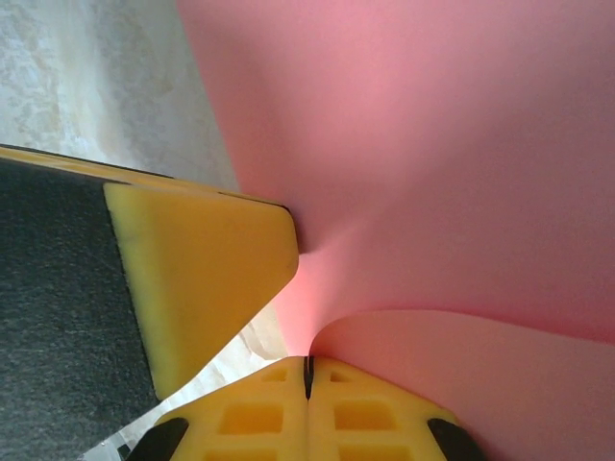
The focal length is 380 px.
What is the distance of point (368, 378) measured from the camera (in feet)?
0.255

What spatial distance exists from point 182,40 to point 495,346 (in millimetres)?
101

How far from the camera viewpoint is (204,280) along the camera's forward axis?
0.062 m

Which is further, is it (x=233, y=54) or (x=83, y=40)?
(x=83, y=40)

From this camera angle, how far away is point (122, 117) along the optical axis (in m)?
0.143

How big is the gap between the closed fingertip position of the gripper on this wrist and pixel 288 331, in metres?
0.015

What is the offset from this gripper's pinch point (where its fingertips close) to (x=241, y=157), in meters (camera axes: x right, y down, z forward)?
(-0.017, -0.055, 0.001)

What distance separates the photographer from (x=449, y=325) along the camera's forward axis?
6.5 centimetres

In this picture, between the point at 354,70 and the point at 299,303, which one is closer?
the point at 354,70

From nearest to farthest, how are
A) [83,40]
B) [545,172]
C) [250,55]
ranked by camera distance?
[545,172], [250,55], [83,40]

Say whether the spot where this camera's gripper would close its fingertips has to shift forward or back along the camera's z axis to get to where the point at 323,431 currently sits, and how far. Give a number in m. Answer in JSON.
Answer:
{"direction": "back", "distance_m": 0.033}

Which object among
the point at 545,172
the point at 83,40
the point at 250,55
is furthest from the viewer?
the point at 83,40

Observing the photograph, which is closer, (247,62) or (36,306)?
(36,306)

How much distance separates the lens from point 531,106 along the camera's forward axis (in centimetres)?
4.7

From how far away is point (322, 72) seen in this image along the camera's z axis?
6.8 cm

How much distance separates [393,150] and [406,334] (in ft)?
0.116

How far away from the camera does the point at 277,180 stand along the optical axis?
0.286ft

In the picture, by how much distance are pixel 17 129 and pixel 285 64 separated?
352 millimetres

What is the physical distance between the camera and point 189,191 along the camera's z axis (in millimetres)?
62

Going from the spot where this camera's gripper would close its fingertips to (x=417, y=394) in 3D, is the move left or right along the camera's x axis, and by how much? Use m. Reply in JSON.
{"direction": "right", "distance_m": 0.021}

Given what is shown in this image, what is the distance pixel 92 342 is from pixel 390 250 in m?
0.051

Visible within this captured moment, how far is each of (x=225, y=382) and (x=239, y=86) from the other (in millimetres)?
114

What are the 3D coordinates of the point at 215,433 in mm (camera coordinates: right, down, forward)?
(-15, 32, 61)

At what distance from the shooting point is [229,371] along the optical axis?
143mm

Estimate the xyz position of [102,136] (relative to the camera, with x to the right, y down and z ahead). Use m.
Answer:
(-0.091, -0.044, 0.167)

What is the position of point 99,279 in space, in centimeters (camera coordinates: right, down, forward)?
(-3.0, 0.7, 5.4)
